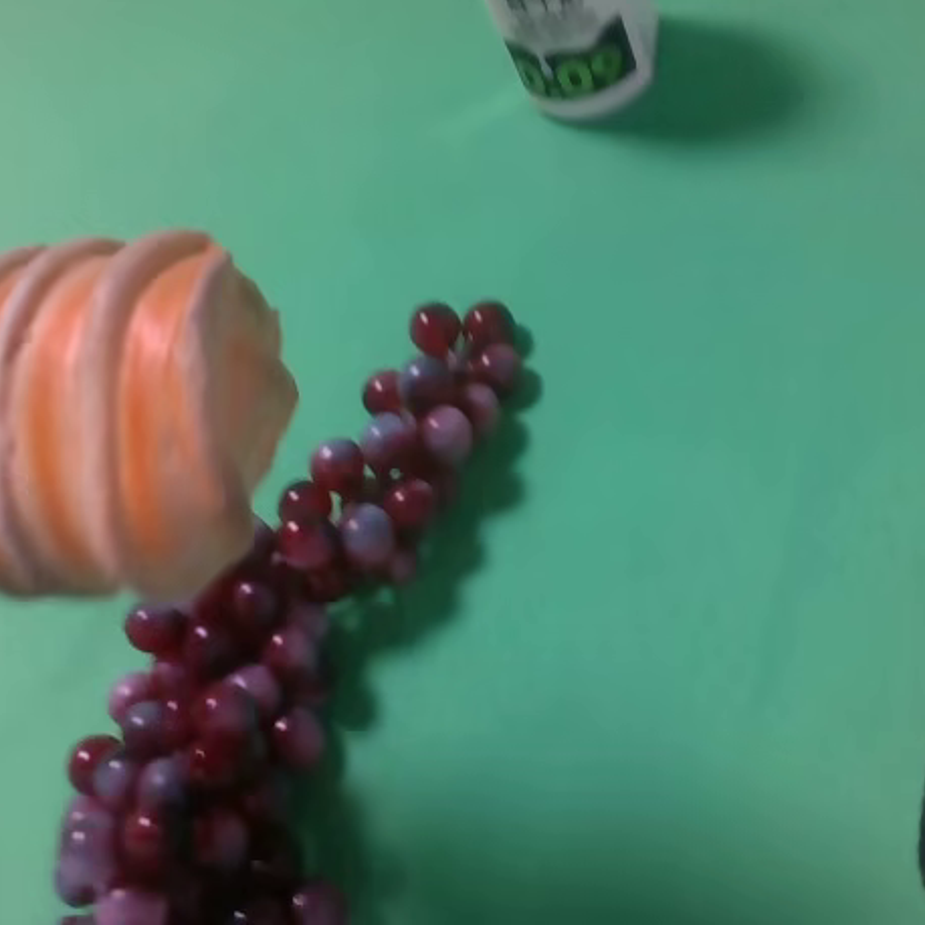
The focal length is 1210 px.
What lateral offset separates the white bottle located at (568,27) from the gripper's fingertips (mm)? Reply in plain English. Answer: To be in line with the white bottle located at (568,27), the fingertips should slide 56 millimeters right.
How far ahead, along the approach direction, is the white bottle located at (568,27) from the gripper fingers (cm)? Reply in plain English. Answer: The fingertips would come level with the white bottle located at (568,27) after a forward move of 38.7 centimeters.
